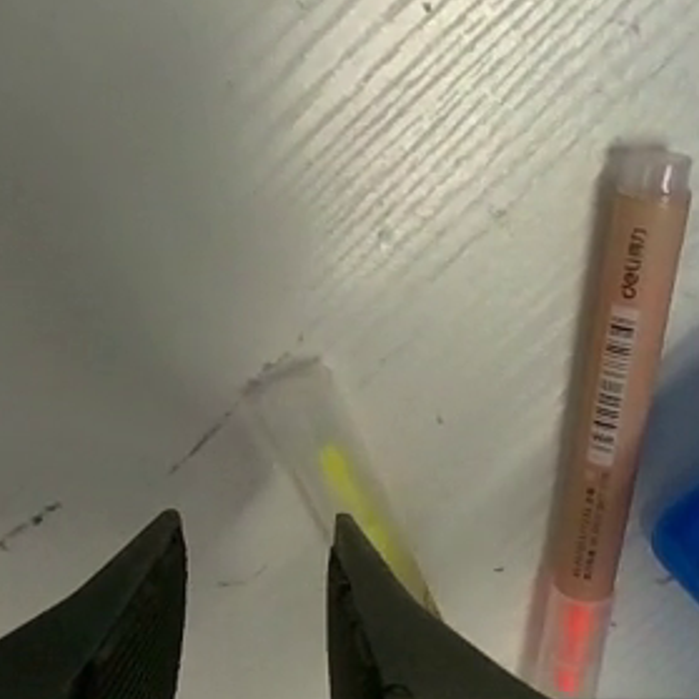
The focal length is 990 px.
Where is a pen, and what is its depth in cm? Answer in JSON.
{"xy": [630, 304], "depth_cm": 15.6}
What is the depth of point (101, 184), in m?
0.149
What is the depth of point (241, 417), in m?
0.169
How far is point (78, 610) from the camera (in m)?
0.104
